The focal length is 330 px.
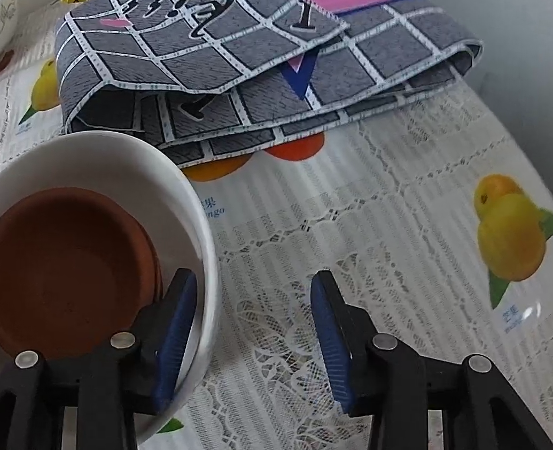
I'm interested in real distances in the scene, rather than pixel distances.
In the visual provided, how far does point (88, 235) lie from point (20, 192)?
0.042m

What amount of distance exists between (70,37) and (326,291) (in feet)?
0.649

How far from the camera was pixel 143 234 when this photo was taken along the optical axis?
0.111 m

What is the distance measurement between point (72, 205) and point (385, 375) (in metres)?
0.120

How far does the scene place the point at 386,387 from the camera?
0.217ft

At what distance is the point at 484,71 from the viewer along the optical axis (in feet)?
0.940

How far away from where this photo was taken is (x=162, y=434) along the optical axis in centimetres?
11.9

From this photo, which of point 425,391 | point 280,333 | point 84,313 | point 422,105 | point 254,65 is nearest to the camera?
point 425,391

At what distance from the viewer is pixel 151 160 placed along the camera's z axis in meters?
0.109

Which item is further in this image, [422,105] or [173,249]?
[422,105]

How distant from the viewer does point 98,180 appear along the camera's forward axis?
12.1 cm

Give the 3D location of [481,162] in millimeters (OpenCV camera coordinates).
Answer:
(126, -35, 172)

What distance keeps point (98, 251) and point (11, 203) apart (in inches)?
1.96

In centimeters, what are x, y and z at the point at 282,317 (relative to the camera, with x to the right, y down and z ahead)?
(0.3, 4.0, 14.1)

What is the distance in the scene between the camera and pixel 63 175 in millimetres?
117

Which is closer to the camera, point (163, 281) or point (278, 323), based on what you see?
point (163, 281)

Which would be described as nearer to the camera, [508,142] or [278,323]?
[278,323]

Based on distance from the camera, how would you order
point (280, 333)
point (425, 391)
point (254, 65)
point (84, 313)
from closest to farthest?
point (425, 391) → point (84, 313) → point (280, 333) → point (254, 65)

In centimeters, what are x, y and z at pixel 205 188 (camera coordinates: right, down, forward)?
(-3.6, -1.9, 16.7)

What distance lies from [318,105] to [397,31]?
74 millimetres

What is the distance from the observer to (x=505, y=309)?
0.450 feet

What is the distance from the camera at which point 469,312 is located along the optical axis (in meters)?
0.138

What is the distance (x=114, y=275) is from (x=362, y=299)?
105 mm
